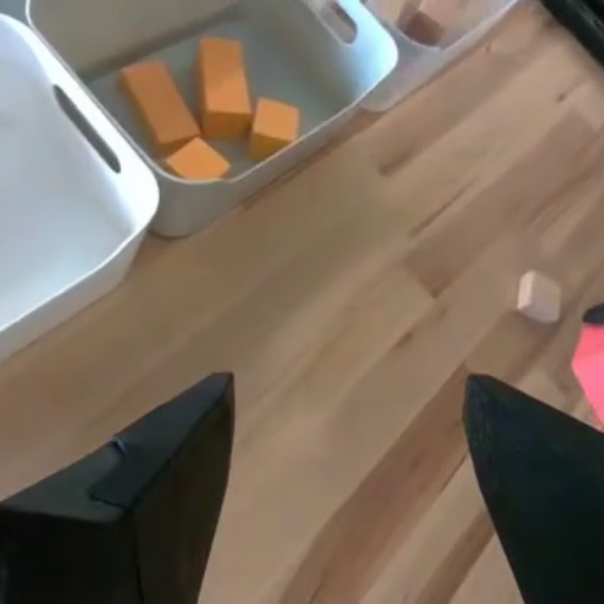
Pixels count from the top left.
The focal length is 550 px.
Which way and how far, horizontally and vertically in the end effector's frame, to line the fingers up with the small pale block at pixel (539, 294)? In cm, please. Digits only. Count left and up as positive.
-16.4, -7.7
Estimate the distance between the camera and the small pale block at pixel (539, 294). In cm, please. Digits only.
41.4
